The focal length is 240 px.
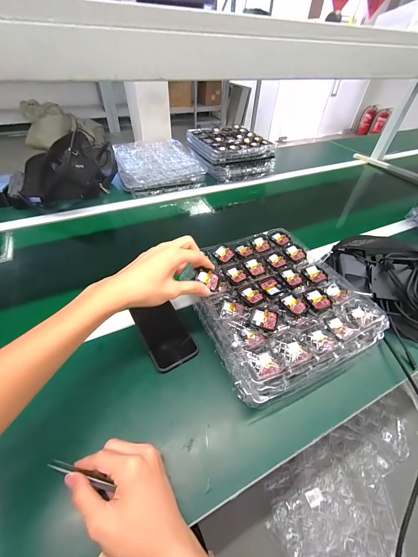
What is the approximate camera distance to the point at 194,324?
462 millimetres

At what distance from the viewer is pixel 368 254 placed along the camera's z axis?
0.581 m

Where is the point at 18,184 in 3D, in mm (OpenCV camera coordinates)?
(-580, -288, 729)

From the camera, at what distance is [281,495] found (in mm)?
814

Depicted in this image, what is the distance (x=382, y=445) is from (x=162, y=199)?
125.7 cm

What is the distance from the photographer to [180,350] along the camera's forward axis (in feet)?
1.396

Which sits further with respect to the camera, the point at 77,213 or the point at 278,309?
the point at 77,213

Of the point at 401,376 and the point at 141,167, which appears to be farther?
the point at 141,167

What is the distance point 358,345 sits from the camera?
0.385 m

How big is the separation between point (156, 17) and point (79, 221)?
730 mm

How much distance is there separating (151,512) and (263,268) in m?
0.381

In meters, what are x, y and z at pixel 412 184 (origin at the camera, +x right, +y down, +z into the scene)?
(0.906, -0.418, 1.062)

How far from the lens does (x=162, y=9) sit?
0.748ft

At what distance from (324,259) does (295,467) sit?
77.1 centimetres

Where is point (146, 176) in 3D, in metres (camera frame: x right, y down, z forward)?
(-0.210, -0.341, 0.799)

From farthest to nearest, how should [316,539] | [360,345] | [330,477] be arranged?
[330,477] > [316,539] > [360,345]

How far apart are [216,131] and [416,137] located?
5.673 feet

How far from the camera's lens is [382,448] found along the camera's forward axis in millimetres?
925

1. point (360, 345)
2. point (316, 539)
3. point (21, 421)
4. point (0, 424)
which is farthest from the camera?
point (316, 539)

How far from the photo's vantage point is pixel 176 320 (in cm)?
46.0

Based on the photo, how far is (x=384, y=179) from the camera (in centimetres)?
116.7

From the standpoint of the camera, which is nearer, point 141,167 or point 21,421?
point 21,421

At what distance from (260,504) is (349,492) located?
0.303 meters
